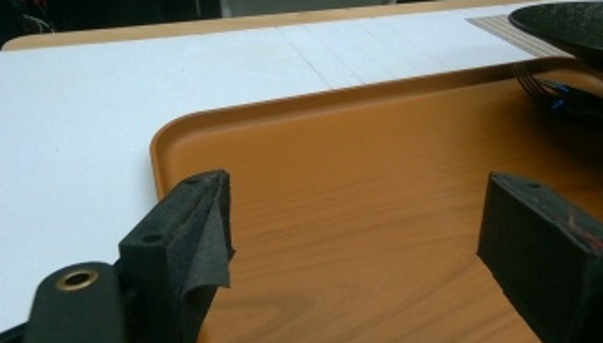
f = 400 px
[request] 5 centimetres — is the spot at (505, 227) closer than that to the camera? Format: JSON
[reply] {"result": false}
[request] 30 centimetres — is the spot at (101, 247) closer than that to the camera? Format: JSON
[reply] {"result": true}
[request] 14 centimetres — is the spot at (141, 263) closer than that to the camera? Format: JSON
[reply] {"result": true}
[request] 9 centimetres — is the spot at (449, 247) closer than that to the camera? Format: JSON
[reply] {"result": false}
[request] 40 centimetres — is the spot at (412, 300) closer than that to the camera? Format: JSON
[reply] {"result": true}
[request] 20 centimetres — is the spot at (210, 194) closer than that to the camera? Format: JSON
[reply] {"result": true}
